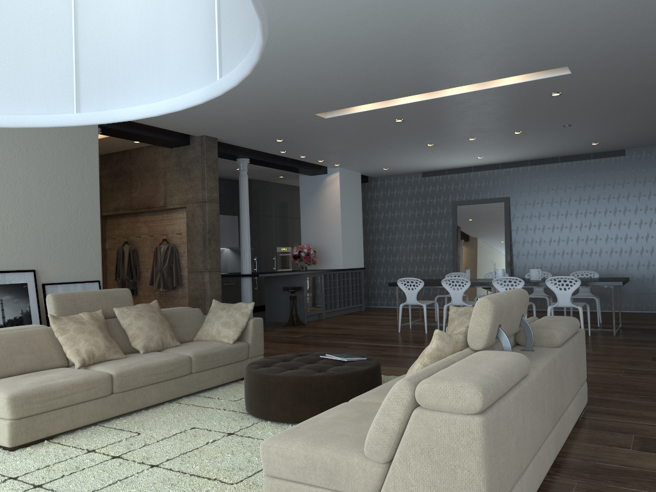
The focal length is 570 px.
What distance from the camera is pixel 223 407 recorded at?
444cm

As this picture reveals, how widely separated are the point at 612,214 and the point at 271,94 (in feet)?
24.2

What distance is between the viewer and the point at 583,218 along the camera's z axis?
35.5 ft

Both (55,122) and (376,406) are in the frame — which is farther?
(376,406)

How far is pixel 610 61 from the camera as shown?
557cm

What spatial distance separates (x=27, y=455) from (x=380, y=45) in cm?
406

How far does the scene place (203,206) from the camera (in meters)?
8.23

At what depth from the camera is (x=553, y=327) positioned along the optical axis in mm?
3447

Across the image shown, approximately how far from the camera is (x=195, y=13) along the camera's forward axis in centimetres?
73

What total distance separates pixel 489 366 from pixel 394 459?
0.53 meters

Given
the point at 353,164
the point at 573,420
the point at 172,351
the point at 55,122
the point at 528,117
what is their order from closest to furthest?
the point at 55,122, the point at 573,420, the point at 172,351, the point at 528,117, the point at 353,164

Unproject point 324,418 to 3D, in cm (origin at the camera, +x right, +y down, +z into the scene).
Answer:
(-2, 83, 274)

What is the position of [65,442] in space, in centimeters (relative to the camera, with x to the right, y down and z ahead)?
(-170, 127, 367)

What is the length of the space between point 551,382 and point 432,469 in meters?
1.22

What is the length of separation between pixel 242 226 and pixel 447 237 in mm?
4793

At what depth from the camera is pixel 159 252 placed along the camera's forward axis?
8.71 meters

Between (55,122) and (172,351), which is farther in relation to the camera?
(172,351)

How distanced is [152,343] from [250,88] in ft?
9.36

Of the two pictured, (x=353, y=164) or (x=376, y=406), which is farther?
(x=353, y=164)

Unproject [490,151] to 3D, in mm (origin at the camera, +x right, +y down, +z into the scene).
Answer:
(2937, -1709, 10273)

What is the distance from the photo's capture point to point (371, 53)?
514 centimetres

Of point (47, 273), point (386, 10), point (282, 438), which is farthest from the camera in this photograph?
point (47, 273)

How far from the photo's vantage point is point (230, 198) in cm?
1270
